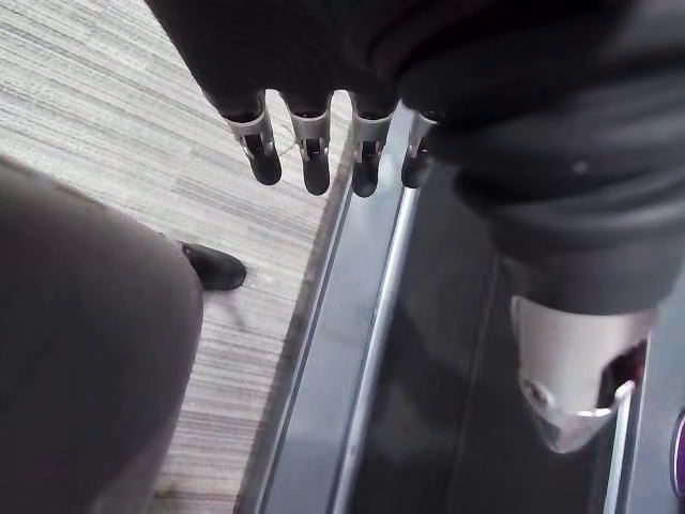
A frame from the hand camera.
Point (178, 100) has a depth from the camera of 53 cm.
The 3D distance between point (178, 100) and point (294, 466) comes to 60 cm.
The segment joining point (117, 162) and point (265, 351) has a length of 38 cm.
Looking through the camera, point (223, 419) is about 53 cm away.
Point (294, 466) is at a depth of 46 cm.
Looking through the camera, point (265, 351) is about 56 cm away.
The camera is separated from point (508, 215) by 6 cm.
